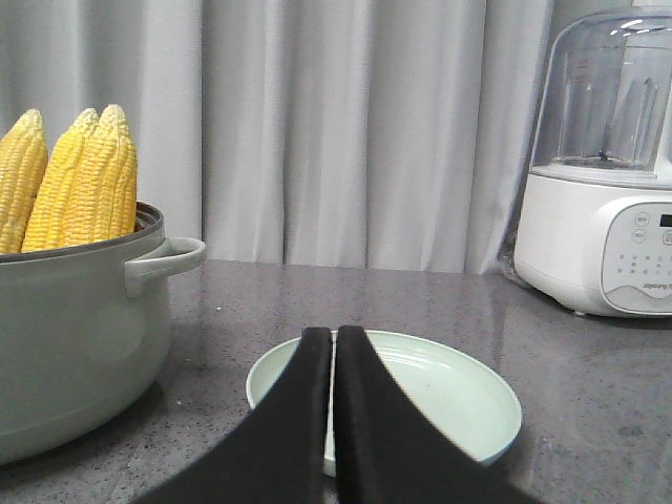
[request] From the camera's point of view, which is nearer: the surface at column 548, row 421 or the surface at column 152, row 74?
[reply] surface at column 548, row 421
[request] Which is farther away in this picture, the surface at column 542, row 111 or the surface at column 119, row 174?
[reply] surface at column 542, row 111
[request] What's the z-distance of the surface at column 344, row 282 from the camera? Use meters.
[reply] 0.724
